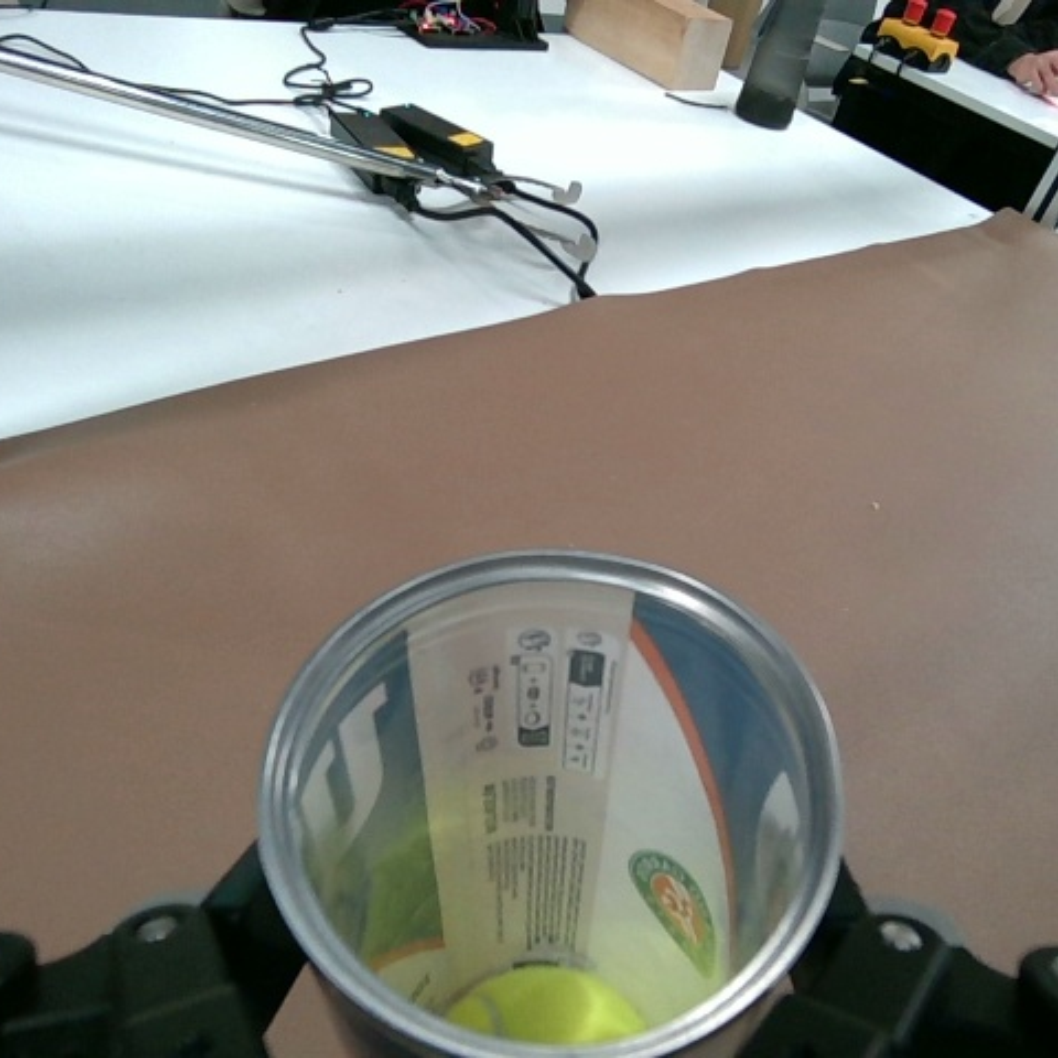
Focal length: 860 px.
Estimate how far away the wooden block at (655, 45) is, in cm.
123.7
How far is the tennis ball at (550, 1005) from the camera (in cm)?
17.8
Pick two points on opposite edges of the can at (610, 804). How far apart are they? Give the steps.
Actual span ≈ 8.2 cm
Edges: (261, 804), (840, 804)
Span in pixels = 840 - 261 = 579 px
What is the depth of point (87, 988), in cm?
10.3
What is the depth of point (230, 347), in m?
0.514
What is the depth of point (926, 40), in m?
1.630
